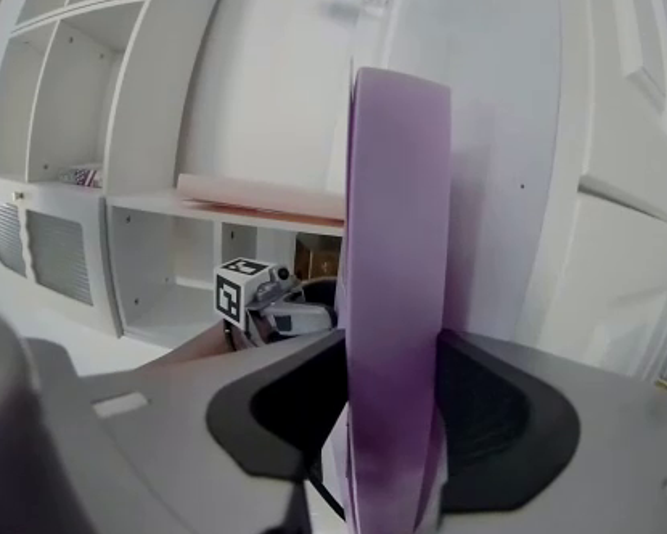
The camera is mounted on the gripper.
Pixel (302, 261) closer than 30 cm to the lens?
No
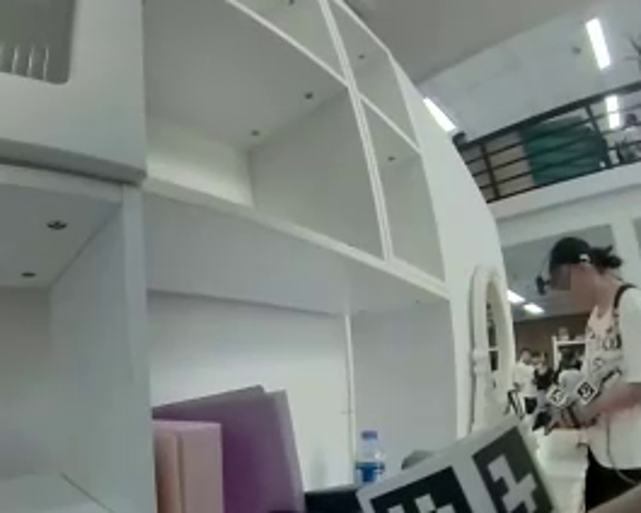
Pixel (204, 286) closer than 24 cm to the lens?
No
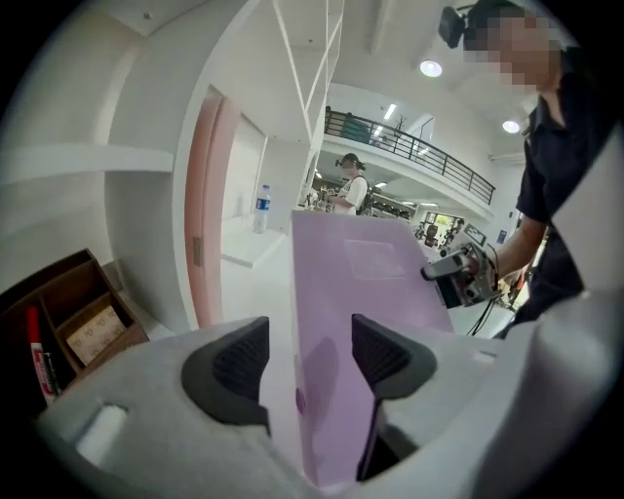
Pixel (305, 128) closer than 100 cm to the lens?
Yes
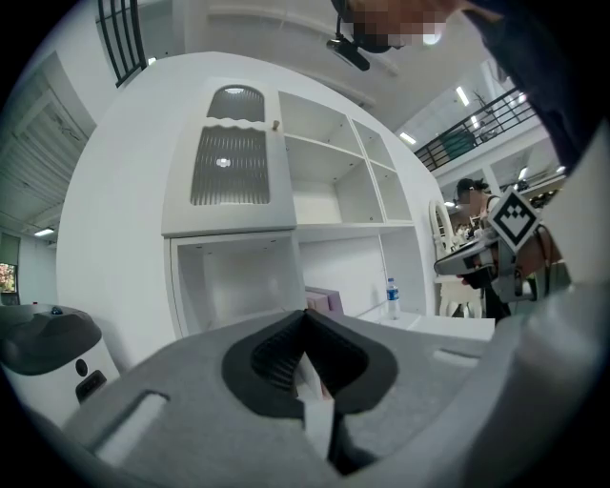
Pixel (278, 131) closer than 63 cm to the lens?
Yes
